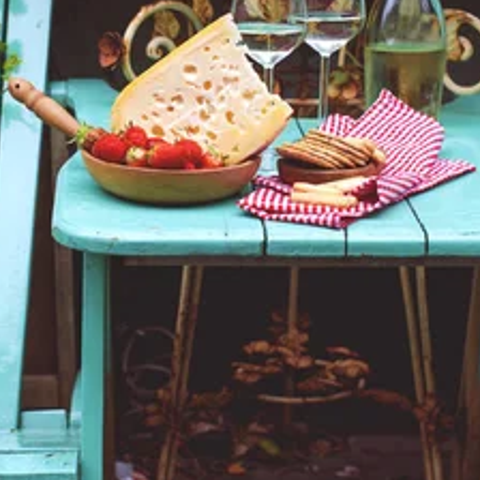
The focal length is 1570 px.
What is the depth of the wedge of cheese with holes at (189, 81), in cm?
182.9
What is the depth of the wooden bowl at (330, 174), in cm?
180.8
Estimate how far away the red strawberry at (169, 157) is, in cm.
173.4
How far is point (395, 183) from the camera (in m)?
1.875
